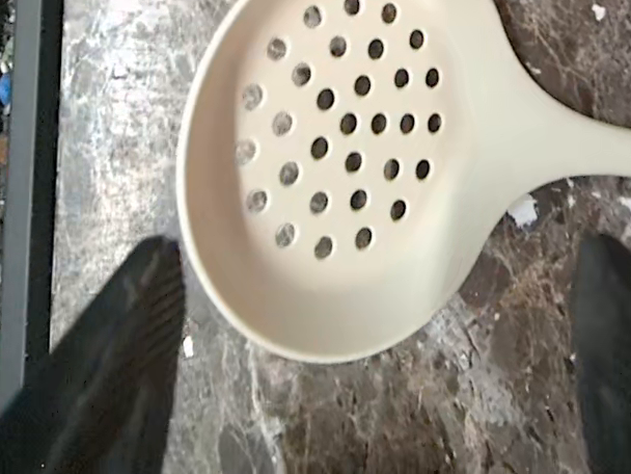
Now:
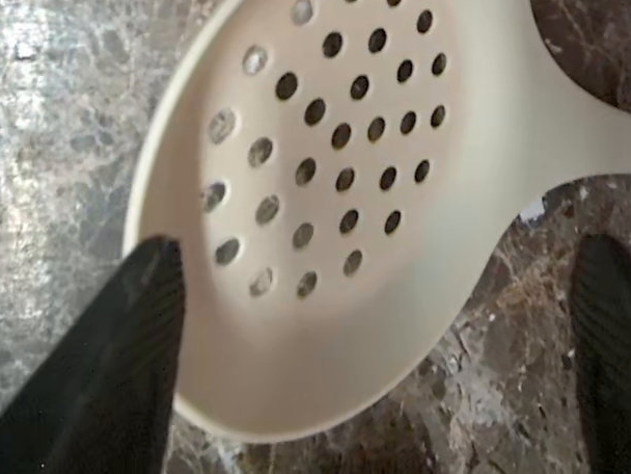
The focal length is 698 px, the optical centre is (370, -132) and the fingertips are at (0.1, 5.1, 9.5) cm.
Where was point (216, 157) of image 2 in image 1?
[248, 120]
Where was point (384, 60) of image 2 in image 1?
[382, 66]
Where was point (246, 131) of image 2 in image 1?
[271, 103]
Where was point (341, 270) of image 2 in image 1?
[353, 242]
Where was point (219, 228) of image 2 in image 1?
[250, 180]
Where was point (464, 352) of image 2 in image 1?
[473, 349]
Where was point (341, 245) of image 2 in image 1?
[353, 219]
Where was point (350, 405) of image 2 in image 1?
[366, 349]
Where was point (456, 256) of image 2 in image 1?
[454, 243]
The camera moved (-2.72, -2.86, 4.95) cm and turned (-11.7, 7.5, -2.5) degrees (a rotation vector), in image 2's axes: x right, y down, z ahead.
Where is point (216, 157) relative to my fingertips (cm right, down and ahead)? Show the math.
Match in image 1: (248, 120)
Lens distortion: small
Without the rotation = (248, 120) rotated by (11.7, -7.5, 2.5) degrees = (152, -34)
Shift in y = -34 - 157 = -191 px
Pixels from centre = -34 - (-132) = 98 px
Depth = (focal length * move down - pixels from centre * move ahead) / shift = (698 * (-2.86) - 98 * 4.95) / (-191) = (-1996.28 - 485.1) / (-191) = -2481.38 / (-191) = 13.0 cm
Right of the camera ~ -2.9 cm
Down from the camera ~ 5.0 cm
From the fingertips = (right, down, depth) - fingertips = (-2.9, 5.0, 13.0) - (0.1, 5.1, 9.5) = (-3.0, -0.1, 3.5) cm
Is that point where the fingertips would close? no
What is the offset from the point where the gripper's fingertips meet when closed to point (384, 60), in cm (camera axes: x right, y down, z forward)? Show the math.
Match in image 1: (382, 66)
Lens distortion: small
Without the rotation = (382, 66) rotated by (11.7, -7.5, 2.5) degrees = (286, -82)
Shift in y = -82 - 60 = -142 px
Pixels from centre = -82 - (-132) = 50 px
Depth = (focal length * move down - pixels from centre * move ahead) / shift = (698 * (-2.86) - 50 * 4.95) / (-142) = (-1996.28 - 247.5) / (-142) = -2243.78 / (-142) = 15.8 cm
Right of the camera ~ 0.3 cm
Down from the camera ~ 4.0 cm
From the fingertips = (right, down, depth) - fingertips = (0.3, 4.0, 15.8) - (0.1, 5.1, 9.5) = (0.2, -1.1, 6.3) cm
Is that point where the fingertips would close? no
